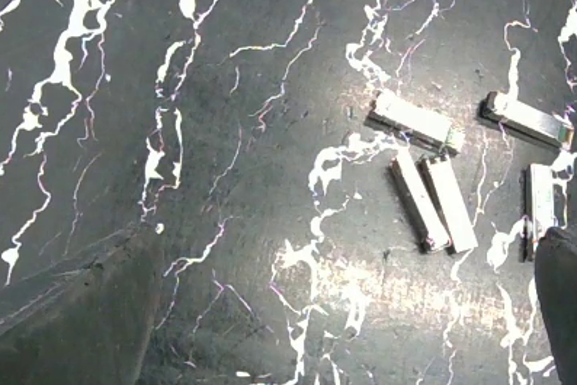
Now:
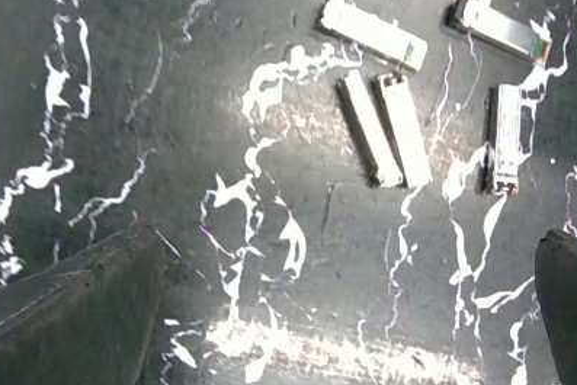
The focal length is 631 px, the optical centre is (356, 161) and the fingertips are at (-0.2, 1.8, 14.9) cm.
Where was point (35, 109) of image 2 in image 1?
[135, 181]
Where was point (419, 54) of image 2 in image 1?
[458, 138]
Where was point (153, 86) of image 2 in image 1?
[233, 164]
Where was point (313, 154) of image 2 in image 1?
[369, 223]
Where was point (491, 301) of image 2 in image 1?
[543, 365]
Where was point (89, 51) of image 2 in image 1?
[182, 135]
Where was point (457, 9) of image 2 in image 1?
[488, 101]
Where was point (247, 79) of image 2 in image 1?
[312, 159]
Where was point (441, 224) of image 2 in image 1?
[488, 289]
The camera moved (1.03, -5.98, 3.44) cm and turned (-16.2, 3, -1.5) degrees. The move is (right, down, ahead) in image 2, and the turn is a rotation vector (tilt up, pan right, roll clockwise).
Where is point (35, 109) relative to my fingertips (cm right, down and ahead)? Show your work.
Same point in image 1: (135, 181)
Lens distortion: small
Corrected for the turn = (135, 181) rotated by (16.2, -3, 1.5) degrees = (91, -9)
Parallax in y = -9 − 109 = -118 px
Pixels from centre = -9 − 161 = -170 px
Depth = (focal length × move down − pixels from centre × move ahead) / parallax = (631 × (-5.98) − (-170) × 3.44) / (-118) = (-3773.38 − (-584.8)) / (-118) = -3188.58 / (-118) = 27.0 cm
Right of the camera = (x − centre x) × depth / focal length = (35 − 356) × 27.0 / 631 = -13.7 cm
Down from the camera = (y − centre y) × depth / focal length = (109 − 161) × 27.0 / 631 = -2.2 cm
Offset = (right, down, depth) − fingertips = (-13.7, -2.2, 27.0) − (-0.2, 1.8, 14.9) = (-13.5, -4.0, 12.1) cm
Between the fingers? no
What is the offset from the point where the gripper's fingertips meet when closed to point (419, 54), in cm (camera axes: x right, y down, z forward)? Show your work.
Same point in image 1: (458, 138)
Lens distortion: small
Corrected for the turn = (458, 138) rotated by (16.2, -3, 1.5) degrees = (432, -44)
Parallax in y = -44 − 54 = -98 px
Pixels from centre = -44 − 161 = -205 px
Depth = (focal length × move down − pixels from centre × move ahead) / parallax = (631 × (-5.98) − (-205) × 3.44) / (-98) = (-3773.38 − (-705.2)) / (-98) = -3068.18 / (-98) = 31.3 cm
Right of the camera = (x − centre x) × depth / focal length = (419 − 356) × 31.3 / 631 = 3.1 cm
Down from the camera = (y − centre y) × depth / focal length = (54 − 161) × 31.3 / 631 = -5.3 cm
Offset = (right, down, depth) − fingertips = (3.1, -5.3, 31.3) − (-0.2, 1.8, 14.9) = (3.3, -7.1, 16.4) cm
Between the fingers? no
